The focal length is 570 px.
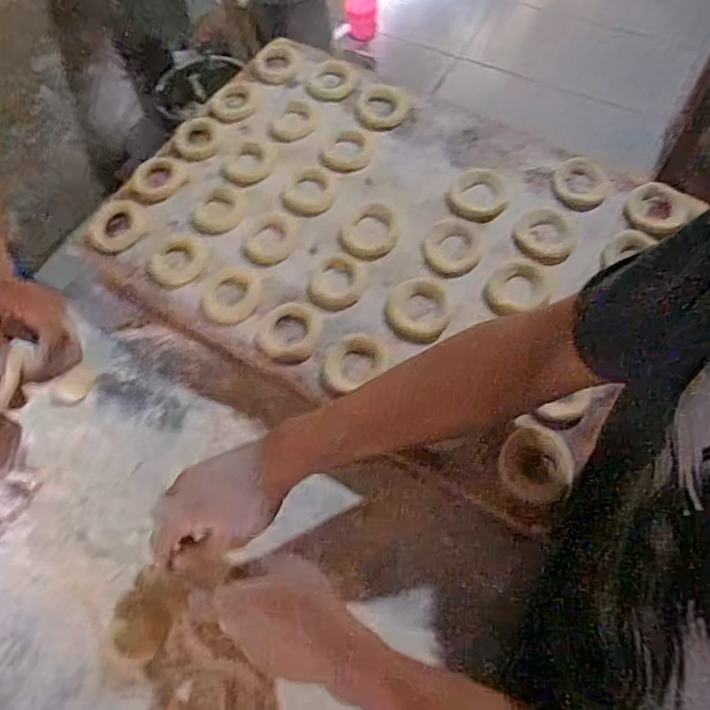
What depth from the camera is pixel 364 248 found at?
646mm

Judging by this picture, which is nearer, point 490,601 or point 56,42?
point 490,601

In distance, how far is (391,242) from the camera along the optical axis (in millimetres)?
649

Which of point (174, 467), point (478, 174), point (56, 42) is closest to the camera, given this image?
point (174, 467)

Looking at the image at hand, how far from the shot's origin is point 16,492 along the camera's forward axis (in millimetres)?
597

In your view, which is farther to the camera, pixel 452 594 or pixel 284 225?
pixel 284 225

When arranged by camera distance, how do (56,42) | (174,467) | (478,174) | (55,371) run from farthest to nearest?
(56,42) → (478,174) → (174,467) → (55,371)

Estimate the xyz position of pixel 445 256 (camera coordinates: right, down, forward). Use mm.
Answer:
(100, -110, 635)

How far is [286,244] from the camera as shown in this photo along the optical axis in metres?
0.654

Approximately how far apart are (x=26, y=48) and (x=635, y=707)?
1.982 m

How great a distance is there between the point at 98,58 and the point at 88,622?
1715 mm

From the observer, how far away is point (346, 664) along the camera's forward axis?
414 mm

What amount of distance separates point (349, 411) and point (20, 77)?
175.8cm

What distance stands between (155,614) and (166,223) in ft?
1.393

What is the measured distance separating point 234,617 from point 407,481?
0.211 m

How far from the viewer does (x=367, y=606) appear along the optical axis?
1.745 feet

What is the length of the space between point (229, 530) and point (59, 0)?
166.7 cm

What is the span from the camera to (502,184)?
68.4cm

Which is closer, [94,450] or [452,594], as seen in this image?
[452,594]

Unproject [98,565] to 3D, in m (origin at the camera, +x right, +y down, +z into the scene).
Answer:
(-0.246, 0.202, 0.549)

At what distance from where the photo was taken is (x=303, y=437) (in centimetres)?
47.0

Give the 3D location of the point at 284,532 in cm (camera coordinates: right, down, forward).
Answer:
(-7.1, 17.9, 57.4)

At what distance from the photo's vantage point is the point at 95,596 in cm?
53.8
